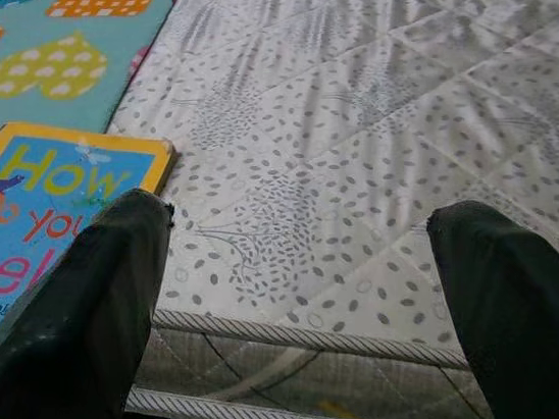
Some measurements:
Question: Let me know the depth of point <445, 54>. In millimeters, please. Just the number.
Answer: 443

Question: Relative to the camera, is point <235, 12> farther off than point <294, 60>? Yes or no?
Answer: Yes.

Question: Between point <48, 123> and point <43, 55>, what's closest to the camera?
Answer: point <48, 123>

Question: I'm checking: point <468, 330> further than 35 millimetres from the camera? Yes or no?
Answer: Yes.

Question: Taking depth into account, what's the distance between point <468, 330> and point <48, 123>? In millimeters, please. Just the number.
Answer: 418

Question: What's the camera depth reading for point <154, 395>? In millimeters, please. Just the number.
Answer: 302

